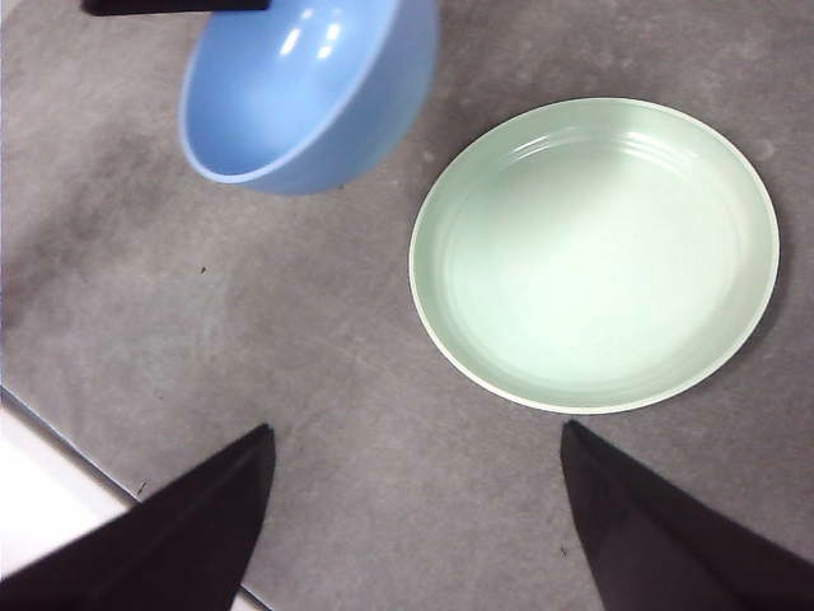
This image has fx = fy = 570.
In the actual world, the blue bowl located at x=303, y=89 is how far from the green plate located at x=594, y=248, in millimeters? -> Around 188 millimeters.
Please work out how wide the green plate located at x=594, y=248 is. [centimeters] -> Around 19.8 centimeters.
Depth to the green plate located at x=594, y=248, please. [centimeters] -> Around 34.3 centimeters.
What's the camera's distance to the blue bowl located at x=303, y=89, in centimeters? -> Around 30.0 centimeters.
